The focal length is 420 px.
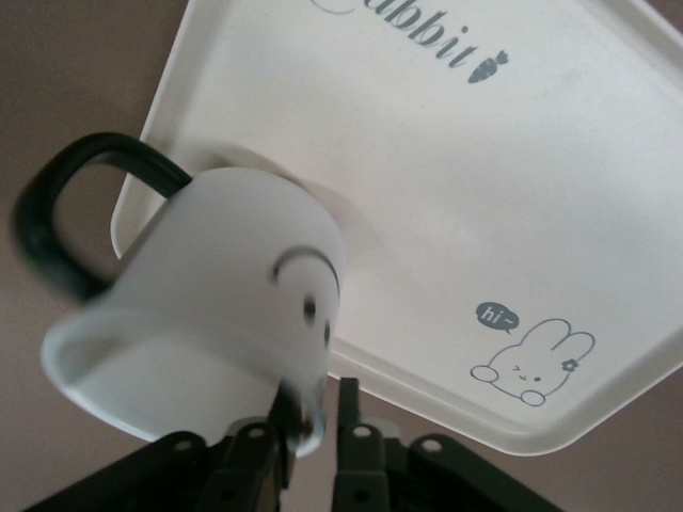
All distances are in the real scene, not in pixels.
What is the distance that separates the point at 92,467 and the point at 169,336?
0.908 ft

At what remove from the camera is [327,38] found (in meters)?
0.164

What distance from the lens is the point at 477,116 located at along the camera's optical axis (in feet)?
0.583

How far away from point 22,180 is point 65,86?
0.055m

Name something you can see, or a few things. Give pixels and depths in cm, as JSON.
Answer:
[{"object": "cup", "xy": [203, 320], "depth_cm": 11.3}, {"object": "tray", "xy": [502, 203], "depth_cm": 19.7}]

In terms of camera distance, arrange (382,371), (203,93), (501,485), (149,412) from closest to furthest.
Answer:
(501,485) < (149,412) < (203,93) < (382,371)

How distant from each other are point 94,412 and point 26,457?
0.238 metres

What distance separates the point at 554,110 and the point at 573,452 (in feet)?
0.788

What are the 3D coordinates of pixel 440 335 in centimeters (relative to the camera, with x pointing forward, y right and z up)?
(23.8, 5.5, -4.3)

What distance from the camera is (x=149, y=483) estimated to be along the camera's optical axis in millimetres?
96

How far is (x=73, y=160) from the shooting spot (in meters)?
0.122

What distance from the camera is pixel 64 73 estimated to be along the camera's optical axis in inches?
6.87

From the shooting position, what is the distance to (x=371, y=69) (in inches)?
6.66

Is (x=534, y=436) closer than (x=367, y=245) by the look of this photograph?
No

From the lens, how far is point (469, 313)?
23.0 cm

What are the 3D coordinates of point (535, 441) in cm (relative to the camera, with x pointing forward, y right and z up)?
(28.0, 13.0, -12.3)

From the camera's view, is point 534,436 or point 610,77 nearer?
point 610,77

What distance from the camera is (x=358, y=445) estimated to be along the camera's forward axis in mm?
113
